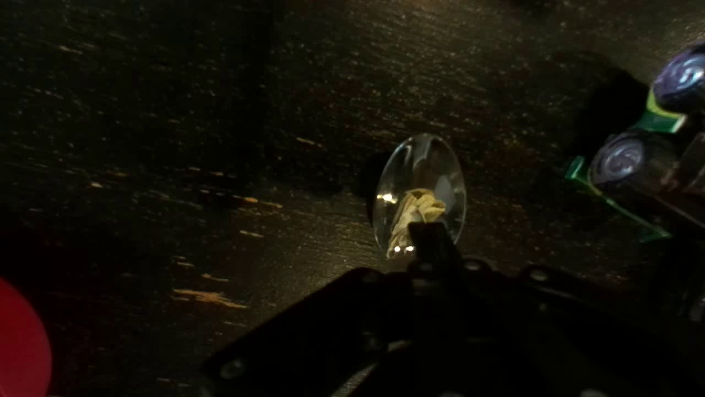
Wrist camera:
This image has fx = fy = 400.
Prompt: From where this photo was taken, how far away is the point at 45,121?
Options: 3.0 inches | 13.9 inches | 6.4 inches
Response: 6.4 inches

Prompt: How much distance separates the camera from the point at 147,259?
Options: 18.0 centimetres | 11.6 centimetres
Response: 18.0 centimetres

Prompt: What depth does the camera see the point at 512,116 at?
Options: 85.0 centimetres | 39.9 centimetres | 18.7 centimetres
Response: 18.7 centimetres

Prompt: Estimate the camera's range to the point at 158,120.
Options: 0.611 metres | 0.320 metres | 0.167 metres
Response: 0.167 metres

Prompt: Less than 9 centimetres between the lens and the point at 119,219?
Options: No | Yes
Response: No

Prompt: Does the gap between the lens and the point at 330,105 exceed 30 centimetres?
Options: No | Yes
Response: No

